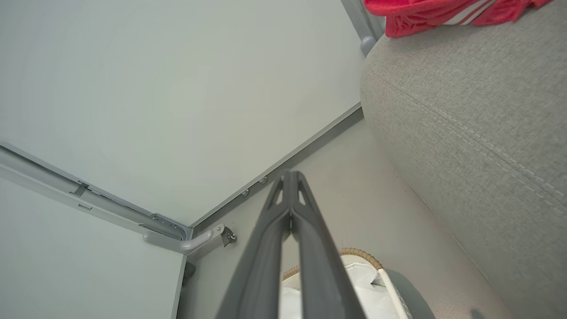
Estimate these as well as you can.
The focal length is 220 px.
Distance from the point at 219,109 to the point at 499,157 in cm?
roughly 58.0 cm

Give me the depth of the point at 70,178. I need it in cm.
roughly 64.9 cm

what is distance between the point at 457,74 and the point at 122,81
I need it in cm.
roughly 66.4 cm

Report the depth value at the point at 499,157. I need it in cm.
roughly 17.0 cm

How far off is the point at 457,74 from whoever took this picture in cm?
roughly 20.6 cm

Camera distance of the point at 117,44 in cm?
roughly 47.4 cm

